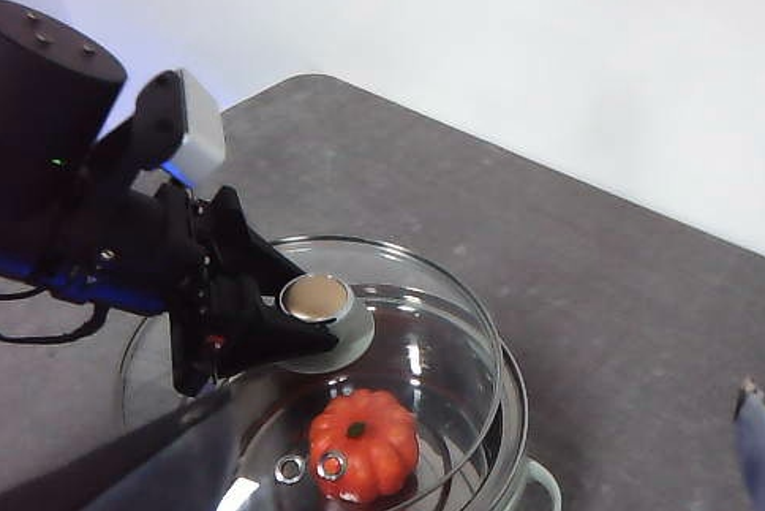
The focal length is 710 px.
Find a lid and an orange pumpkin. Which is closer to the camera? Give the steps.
Lid: pixel (414, 366), depth: about 56.2 cm
Orange pumpkin: pixel (365, 446), depth: about 49.0 cm
Comparison: 49.0 < 56.2
Answer: orange pumpkin
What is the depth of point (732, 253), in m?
0.815
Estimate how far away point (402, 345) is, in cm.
55.7
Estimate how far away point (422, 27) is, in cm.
91.9
